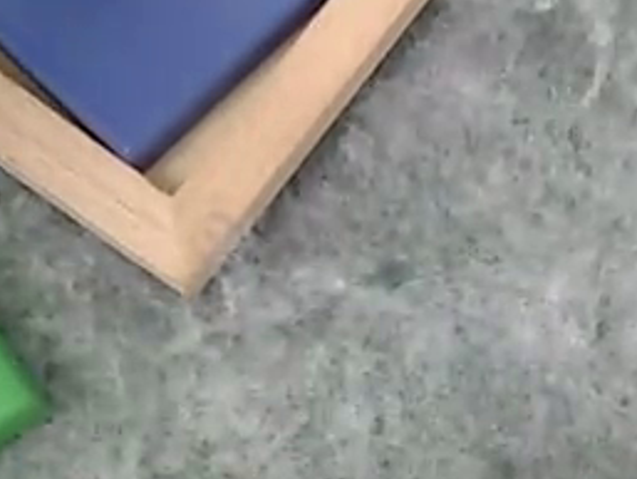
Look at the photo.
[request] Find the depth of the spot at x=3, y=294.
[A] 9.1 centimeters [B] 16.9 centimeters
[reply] [B]
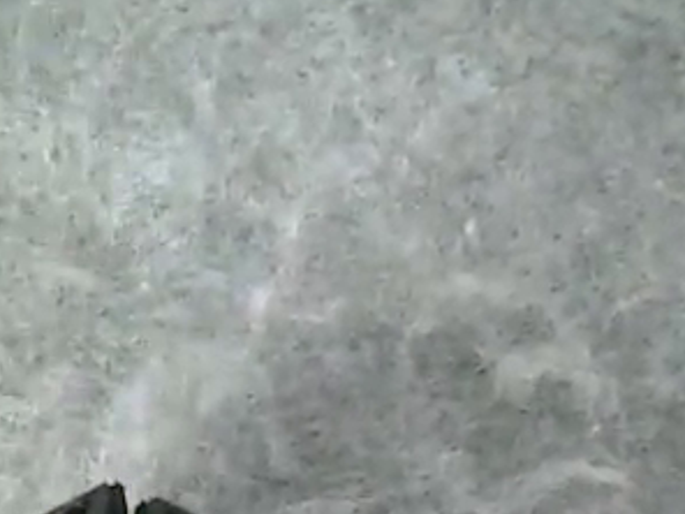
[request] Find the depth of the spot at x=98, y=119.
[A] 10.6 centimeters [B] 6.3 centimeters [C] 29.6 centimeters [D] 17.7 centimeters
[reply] [D]
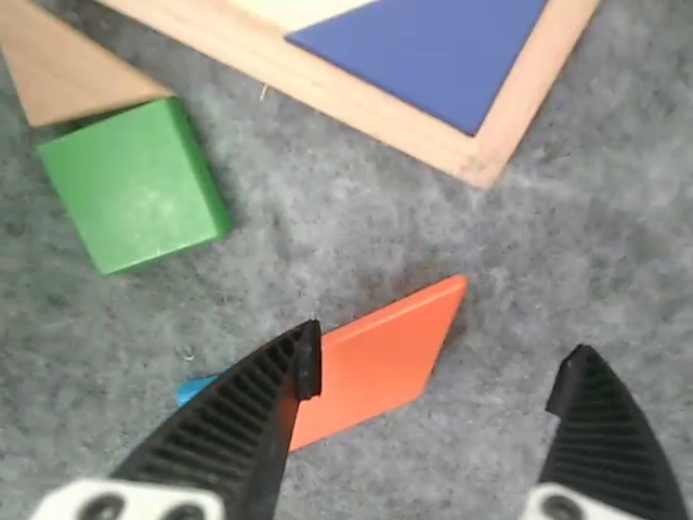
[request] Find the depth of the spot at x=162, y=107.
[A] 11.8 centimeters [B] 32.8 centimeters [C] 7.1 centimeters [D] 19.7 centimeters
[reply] [A]
